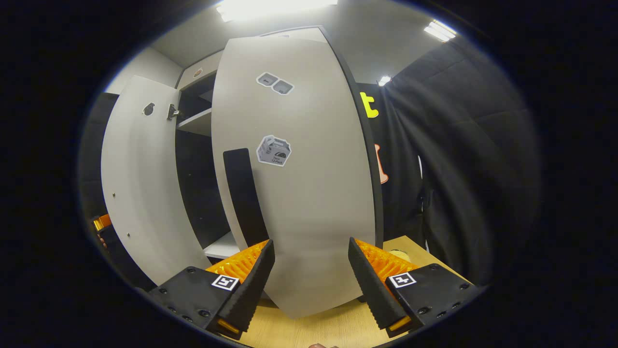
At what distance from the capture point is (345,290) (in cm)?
25.9

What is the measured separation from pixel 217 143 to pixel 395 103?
4.368 ft

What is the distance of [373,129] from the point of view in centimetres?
100.9

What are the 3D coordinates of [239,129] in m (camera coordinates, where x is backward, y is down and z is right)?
(-0.211, -0.085, -0.109)

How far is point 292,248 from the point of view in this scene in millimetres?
236

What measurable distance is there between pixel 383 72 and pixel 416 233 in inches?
63.89

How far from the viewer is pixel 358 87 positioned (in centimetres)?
105.4

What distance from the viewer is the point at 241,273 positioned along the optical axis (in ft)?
0.256

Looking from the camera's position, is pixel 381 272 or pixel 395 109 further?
pixel 395 109

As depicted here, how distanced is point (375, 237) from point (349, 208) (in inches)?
3.74

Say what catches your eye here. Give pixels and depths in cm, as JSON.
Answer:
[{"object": "black vertical handle", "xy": [244, 194], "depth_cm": 18.2}]

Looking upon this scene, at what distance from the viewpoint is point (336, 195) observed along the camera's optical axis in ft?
0.781

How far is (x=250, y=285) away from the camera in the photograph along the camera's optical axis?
0.068m

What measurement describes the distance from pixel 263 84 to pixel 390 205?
1.128 meters

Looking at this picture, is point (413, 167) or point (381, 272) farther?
point (413, 167)

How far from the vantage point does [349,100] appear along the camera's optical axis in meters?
0.233

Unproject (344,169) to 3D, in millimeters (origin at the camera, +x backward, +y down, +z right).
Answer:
(-237, -14, 55)

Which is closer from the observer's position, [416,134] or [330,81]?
[330,81]
